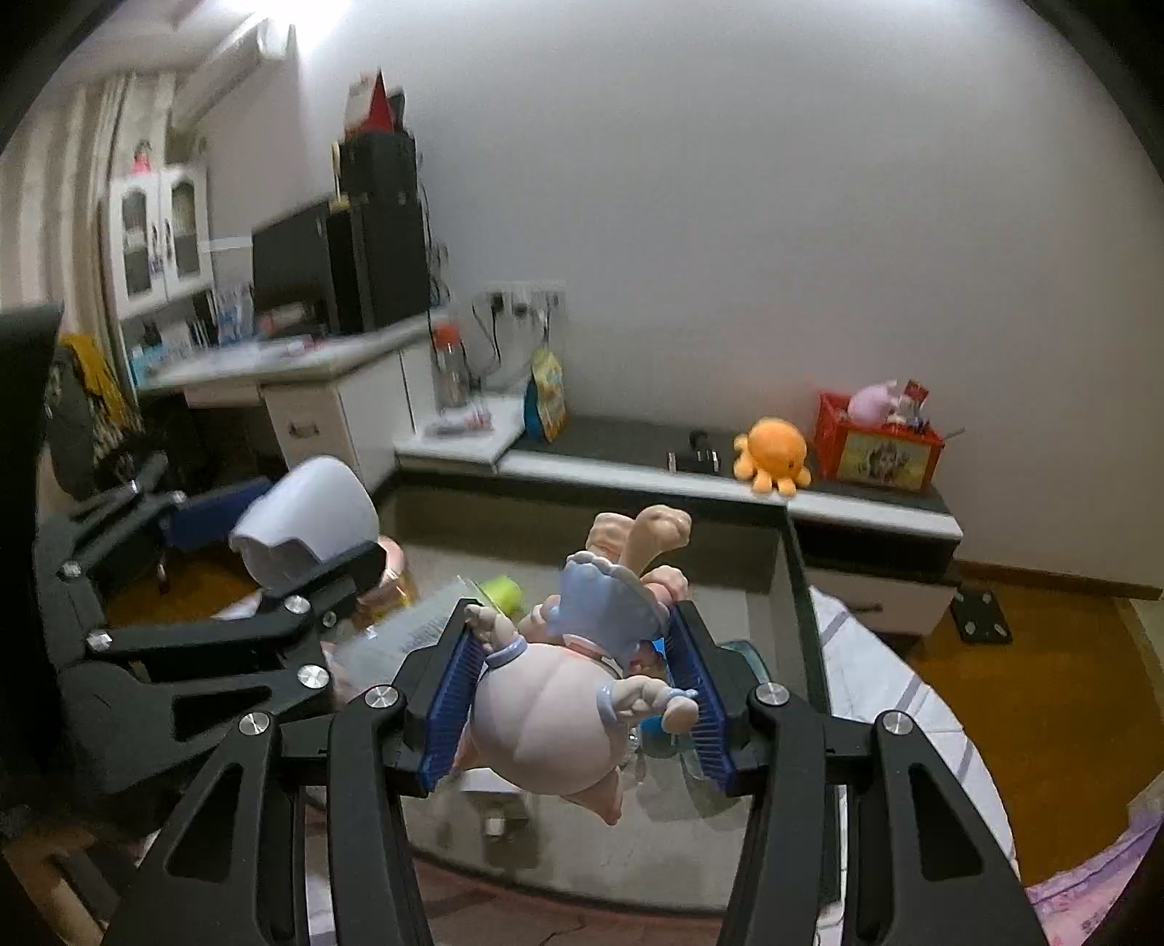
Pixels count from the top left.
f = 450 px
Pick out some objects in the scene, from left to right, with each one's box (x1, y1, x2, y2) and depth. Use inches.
- black monitor: [252, 199, 359, 334], 44.2 in
- clear water bottle: [432, 323, 470, 410], 48.7 in
- yellow snack bag: [525, 348, 566, 441], 46.1 in
- orange octopus plush: [733, 418, 811, 497], 36.0 in
- red toy box: [814, 391, 945, 492], 36.5 in

